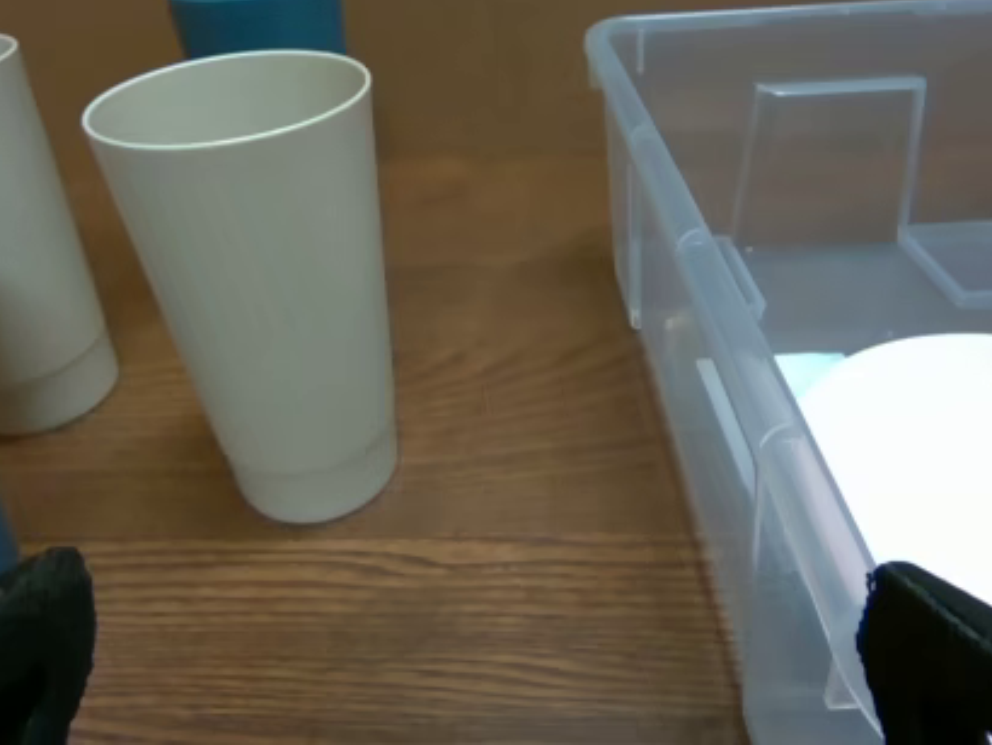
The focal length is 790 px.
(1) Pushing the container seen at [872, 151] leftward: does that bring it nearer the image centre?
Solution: yes
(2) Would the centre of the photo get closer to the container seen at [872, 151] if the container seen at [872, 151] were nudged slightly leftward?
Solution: yes
